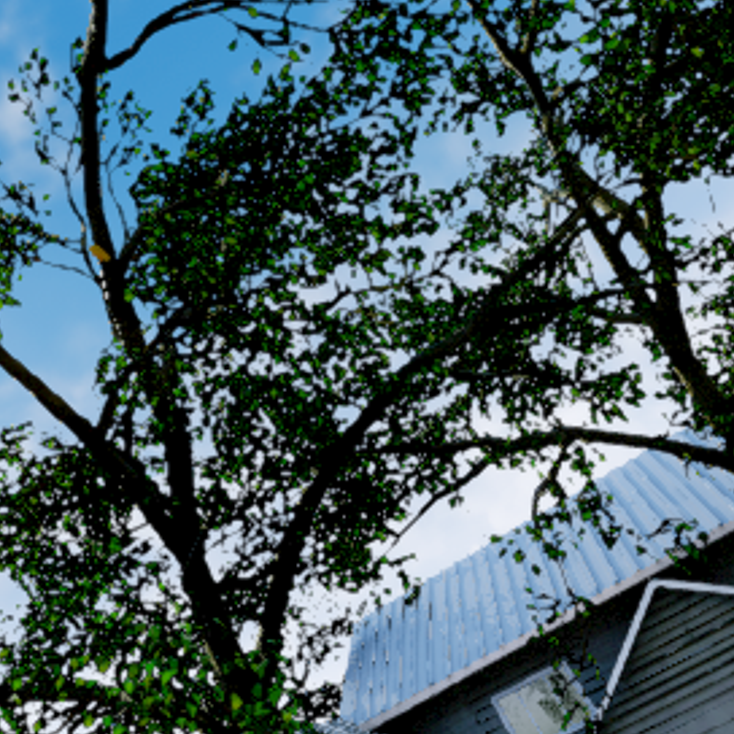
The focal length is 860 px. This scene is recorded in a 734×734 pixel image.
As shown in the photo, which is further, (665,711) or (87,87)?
(665,711)

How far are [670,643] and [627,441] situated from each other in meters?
6.96

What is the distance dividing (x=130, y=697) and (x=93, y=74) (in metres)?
6.36

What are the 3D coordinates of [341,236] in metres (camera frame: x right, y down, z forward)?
(-0.49, -1.95, 12.89)

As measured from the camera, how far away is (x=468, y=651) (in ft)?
72.6

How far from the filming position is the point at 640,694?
18057 mm

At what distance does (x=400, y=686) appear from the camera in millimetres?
22509

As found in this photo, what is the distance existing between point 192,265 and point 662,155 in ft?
18.5

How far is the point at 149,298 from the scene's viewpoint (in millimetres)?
9268

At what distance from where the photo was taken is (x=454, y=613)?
24.6 meters

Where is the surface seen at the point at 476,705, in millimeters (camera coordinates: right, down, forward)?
(2371, 8109, 21774)

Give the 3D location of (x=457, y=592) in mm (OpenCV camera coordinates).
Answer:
(2294, 6398, 25674)

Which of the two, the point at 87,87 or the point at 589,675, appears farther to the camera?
the point at 589,675

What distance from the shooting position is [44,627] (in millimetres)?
13891

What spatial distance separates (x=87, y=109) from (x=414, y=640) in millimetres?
18867

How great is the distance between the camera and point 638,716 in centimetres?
1796

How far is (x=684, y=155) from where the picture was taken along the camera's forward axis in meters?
9.62

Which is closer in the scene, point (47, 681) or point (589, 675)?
point (47, 681)

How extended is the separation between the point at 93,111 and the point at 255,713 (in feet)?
21.2

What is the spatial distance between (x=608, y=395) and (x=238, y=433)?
4.95 meters

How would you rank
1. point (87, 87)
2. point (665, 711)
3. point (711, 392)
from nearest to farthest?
point (87, 87) → point (711, 392) → point (665, 711)

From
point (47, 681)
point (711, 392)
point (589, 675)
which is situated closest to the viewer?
point (47, 681)

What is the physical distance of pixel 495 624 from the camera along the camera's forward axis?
22.5 metres
